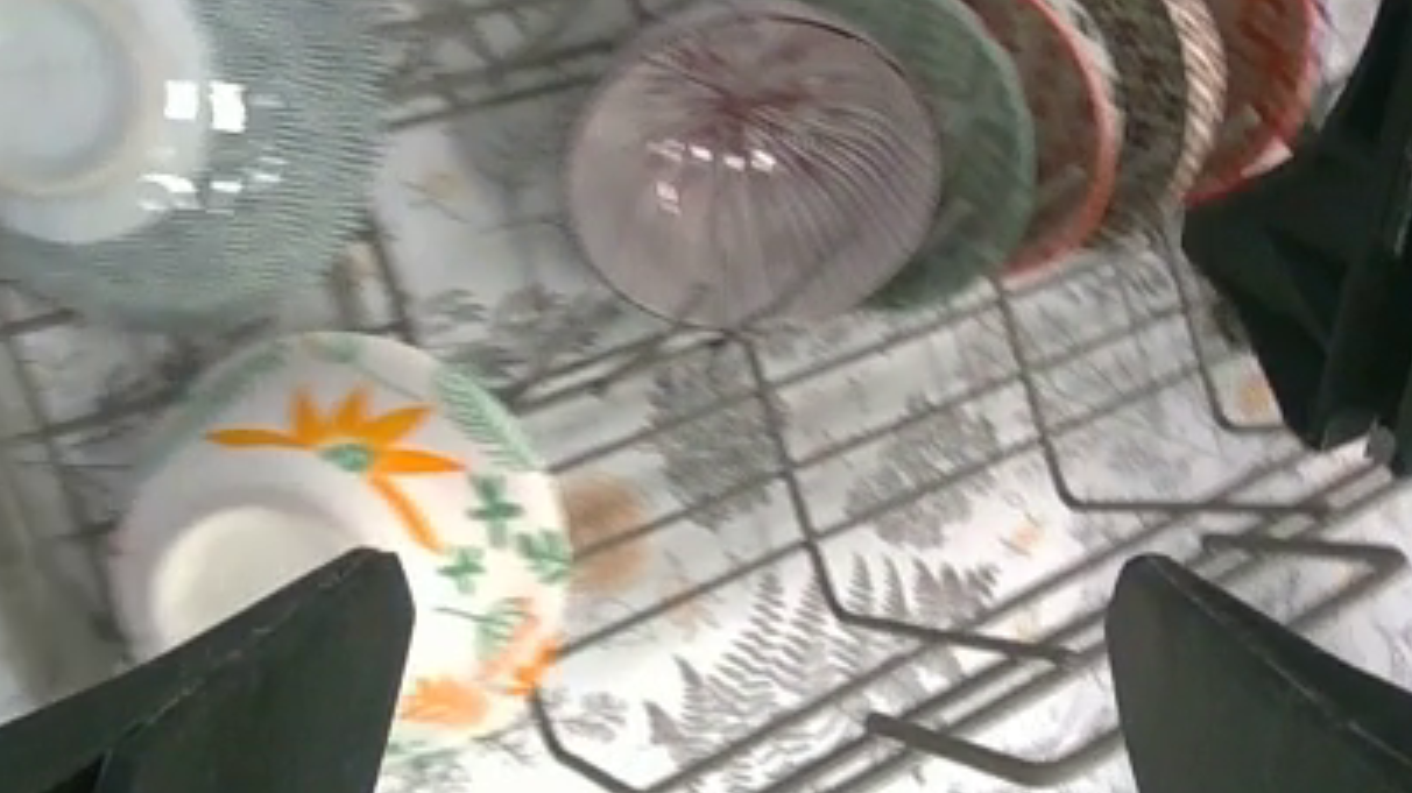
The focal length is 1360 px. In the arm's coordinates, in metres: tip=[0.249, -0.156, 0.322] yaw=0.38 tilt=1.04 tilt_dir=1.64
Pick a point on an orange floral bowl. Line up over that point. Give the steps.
Orange floral bowl: at (309, 448)
Where the gripper would land: (299, 544)
Gap right in the picture ≈ -0.015 m
Gap up in the picture ≈ 0.023 m
Picture right, in the arm's axes = (cos(yaw), sin(yaw)) = (cos(0.38), sin(0.38)) = (0.929, 0.371)
Picture up, in the arm's axes = (-sin(yaw), cos(yaw)) = (-0.371, 0.929)
Move = gap right × picture right + gap up × picture up = -0.015 × (0.929, 0.371) + 0.023 × (-0.371, 0.929) = (-0.022, 0.016) m
New position = tip + move = (0.249, -0.156) + (-0.022, 0.016) = (0.227, -0.140) m
Length of the move = √((-0.022)² + 0.016²) = 0.027 m
Lined up before the move (within 0.02 m)? 0.027 ≥ 0.02, so no
